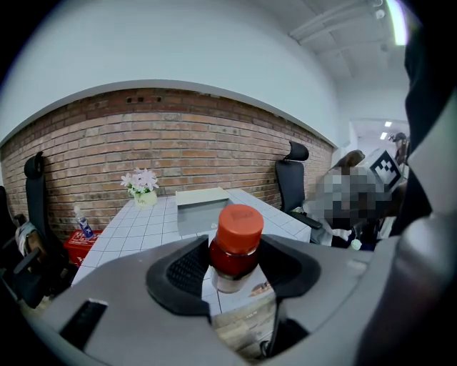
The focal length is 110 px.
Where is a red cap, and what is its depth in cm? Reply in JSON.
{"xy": [240, 228], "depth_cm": 6.0}
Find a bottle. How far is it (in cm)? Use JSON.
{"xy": [233, 246], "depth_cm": 6.2}
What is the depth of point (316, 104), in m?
0.977
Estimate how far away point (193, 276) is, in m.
0.065
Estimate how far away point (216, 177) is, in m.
0.790
